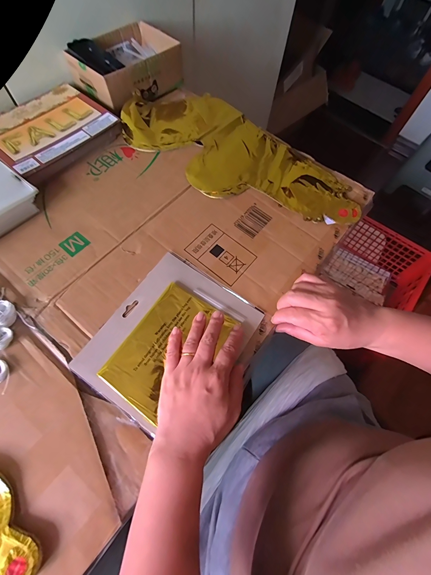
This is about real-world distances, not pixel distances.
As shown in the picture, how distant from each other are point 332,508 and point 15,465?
0.324 m

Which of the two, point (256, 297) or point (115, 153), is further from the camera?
point (115, 153)

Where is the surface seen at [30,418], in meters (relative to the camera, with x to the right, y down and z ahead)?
(-0.206, 0.146, 0.296)

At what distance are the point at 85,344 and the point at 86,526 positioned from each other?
0.182m

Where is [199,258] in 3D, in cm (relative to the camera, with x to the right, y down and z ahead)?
(-2.3, -4.3, 39.3)

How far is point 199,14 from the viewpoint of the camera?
2.143ft

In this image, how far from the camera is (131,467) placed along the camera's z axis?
28.7 cm

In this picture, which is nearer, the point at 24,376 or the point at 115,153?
the point at 24,376

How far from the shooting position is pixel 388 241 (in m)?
0.797

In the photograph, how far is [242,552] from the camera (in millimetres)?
307

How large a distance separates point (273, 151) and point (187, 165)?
0.161 m

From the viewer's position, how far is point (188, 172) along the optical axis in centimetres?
46.0

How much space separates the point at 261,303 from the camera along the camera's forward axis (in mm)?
370

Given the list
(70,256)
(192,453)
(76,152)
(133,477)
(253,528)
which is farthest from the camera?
(76,152)

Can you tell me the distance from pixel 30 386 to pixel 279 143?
1.793ft

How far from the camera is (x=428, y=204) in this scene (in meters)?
1.542

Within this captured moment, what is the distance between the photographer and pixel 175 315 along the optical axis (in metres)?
0.351

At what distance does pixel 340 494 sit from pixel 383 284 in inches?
29.49

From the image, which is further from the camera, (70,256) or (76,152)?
(76,152)

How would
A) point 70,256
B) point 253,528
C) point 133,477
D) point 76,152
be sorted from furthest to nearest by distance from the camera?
point 76,152 > point 70,256 > point 253,528 > point 133,477

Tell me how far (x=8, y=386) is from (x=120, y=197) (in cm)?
30.1

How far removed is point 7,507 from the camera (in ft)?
0.849

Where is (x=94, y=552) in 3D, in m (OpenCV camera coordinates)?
(-0.116, 0.253, 0.254)
